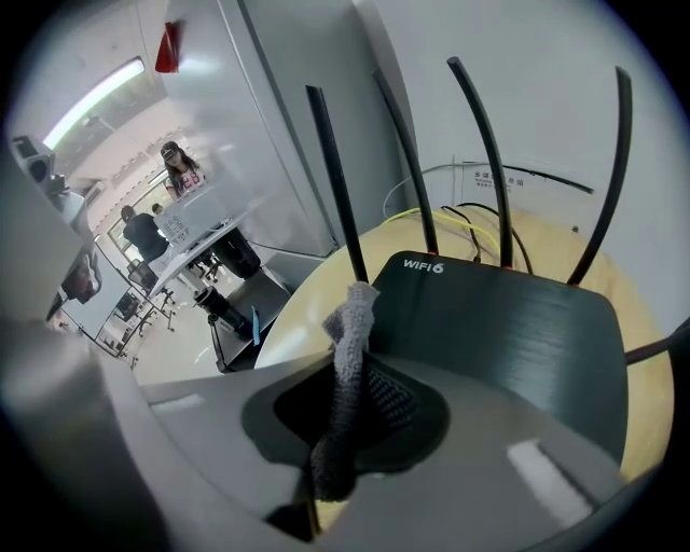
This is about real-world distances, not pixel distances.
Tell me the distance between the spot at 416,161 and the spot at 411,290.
~0.115 metres
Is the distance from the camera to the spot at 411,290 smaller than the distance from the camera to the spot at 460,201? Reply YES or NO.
YES
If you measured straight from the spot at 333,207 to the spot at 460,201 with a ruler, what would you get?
~0.315 metres
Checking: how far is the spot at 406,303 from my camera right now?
~0.130 metres
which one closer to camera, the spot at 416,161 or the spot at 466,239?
The spot at 416,161
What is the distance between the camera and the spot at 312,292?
~0.239 metres
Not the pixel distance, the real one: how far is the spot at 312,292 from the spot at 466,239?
~0.254 metres
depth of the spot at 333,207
~0.351 metres
